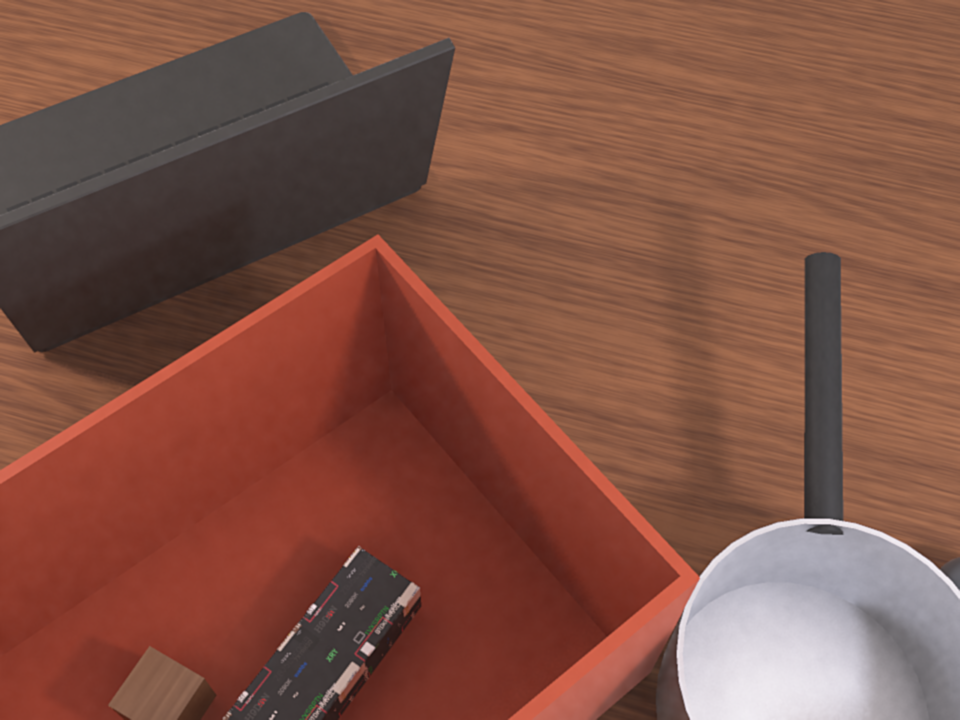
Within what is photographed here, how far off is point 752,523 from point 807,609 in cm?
6.4

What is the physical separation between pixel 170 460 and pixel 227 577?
10.0cm

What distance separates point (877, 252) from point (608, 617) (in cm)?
36.6

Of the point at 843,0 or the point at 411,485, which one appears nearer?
the point at 411,485

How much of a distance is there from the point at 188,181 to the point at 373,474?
222mm

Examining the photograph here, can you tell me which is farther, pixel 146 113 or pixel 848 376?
pixel 146 113

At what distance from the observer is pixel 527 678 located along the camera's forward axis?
69.3cm

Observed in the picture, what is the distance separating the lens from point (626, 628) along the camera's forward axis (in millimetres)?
539

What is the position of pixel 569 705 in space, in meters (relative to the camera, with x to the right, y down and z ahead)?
(0.044, 0.170, 0.566)

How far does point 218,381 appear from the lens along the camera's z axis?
638 millimetres

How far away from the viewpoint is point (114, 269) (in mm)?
740

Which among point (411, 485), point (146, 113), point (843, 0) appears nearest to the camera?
point (411, 485)

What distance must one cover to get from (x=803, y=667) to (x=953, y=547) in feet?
0.443

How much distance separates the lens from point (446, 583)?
0.723 m

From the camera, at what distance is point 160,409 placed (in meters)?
0.619

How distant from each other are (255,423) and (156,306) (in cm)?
17.8

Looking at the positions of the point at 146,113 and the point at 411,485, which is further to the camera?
the point at 146,113

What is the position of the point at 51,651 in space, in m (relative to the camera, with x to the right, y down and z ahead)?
(-0.260, 0.177, 0.698)

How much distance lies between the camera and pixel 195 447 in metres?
0.672

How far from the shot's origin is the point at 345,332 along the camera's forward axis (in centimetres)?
69.3

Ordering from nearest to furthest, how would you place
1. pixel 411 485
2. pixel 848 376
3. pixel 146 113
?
pixel 411 485 < pixel 848 376 < pixel 146 113

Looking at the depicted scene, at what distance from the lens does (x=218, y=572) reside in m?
0.724

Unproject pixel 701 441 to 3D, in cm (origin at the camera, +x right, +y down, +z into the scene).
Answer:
(15.0, 5.5, 77.8)
